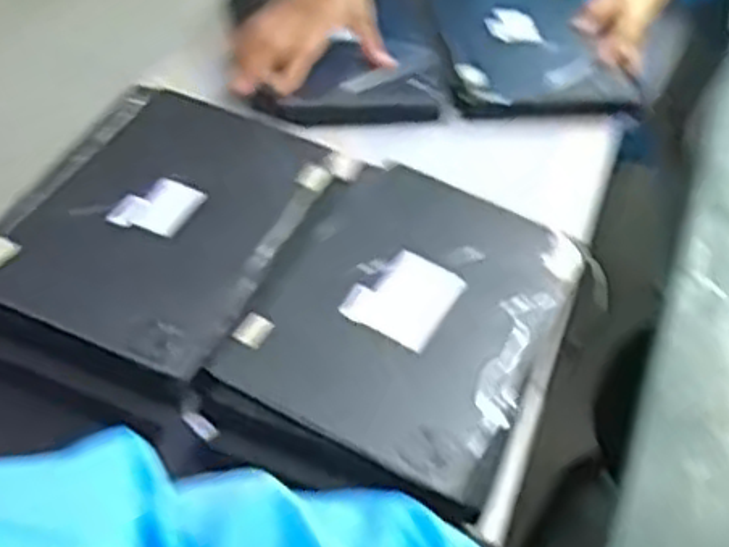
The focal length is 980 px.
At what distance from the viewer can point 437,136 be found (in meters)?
0.913

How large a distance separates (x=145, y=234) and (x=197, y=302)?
0.071m

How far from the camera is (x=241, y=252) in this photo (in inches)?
26.86

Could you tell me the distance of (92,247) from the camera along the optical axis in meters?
0.669

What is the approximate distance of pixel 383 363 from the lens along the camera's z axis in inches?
25.13

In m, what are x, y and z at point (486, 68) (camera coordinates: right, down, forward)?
(0.118, -0.198, 0.945)

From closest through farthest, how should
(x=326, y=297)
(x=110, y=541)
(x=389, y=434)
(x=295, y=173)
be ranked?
(x=110, y=541) < (x=389, y=434) < (x=326, y=297) < (x=295, y=173)

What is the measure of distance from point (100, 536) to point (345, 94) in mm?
633

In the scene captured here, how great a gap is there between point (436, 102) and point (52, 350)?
451 mm

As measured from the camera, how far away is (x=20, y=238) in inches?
26.26

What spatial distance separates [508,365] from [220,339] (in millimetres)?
189

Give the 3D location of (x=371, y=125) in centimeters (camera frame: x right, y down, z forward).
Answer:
(0.7, -13.7, 90.3)

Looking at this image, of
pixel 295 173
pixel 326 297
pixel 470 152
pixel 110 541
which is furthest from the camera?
pixel 470 152

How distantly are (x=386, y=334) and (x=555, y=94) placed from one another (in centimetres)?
40.1

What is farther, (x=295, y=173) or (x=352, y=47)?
(x=352, y=47)

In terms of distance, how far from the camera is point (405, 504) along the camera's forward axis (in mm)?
376

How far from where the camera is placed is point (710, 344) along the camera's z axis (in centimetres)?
59.5

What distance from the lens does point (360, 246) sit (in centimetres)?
69.7

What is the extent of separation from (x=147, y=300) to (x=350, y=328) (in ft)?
0.438

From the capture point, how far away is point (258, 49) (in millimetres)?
883

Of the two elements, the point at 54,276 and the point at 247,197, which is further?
the point at 247,197

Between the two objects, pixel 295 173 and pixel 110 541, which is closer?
pixel 110 541

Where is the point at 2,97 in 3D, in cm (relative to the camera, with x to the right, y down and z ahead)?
(-61.5, -29.8, 164.5)
